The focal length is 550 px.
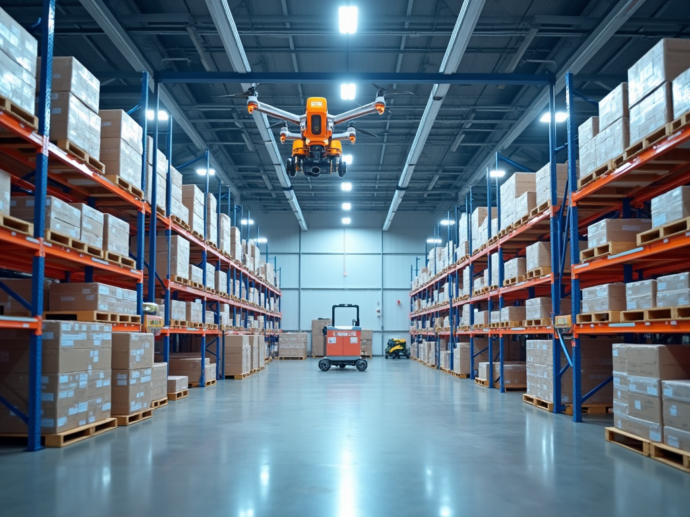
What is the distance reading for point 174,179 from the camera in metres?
10.8

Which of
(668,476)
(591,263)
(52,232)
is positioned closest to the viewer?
(668,476)

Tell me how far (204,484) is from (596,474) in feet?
10.6

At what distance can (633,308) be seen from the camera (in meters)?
6.18

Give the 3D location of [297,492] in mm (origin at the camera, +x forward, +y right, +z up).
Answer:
(4090, -350, -1727)

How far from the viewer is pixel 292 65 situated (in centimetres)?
1409

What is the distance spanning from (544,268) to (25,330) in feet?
25.0

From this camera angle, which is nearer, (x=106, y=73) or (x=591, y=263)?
(x=591, y=263)

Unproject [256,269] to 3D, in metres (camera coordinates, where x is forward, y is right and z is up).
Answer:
(21.36, -3.41, -0.43)

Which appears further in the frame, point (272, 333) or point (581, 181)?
point (272, 333)

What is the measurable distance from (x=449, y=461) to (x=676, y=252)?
136 inches

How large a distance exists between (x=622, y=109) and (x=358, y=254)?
24126 mm

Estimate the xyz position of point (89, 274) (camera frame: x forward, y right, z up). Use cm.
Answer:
(785, -362, -23)

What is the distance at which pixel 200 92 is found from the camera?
15.6 m

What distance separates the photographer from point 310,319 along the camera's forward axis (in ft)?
99.1

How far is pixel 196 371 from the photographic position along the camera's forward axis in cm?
1244

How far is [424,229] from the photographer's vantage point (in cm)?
3067

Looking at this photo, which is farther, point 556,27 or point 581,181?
point 556,27

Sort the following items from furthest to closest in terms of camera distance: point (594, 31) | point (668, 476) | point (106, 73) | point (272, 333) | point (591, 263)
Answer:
1. point (272, 333)
2. point (106, 73)
3. point (594, 31)
4. point (591, 263)
5. point (668, 476)

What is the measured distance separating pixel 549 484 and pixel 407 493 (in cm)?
117

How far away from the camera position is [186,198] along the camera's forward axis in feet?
39.1

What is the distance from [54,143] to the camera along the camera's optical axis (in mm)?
6441

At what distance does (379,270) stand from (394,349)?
4.90 m
